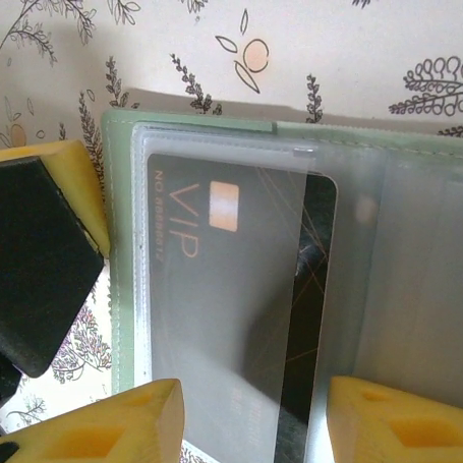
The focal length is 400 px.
**Question:** Along the direction of approach, how far does the black credit card lie ahead of the tips, in millimetres?
**Answer:** approx. 24 millimeters

**Question:** Work out how far the gripper fingertips are from the grey-green card holder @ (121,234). I need it in millimetres.
**Answer:** approx. 70 millimeters

**Question:** Which horizontal and vertical shift centers the end effector on the black credit card, in millimetres?
**Answer:** left 7 millimeters, up 13 millimeters

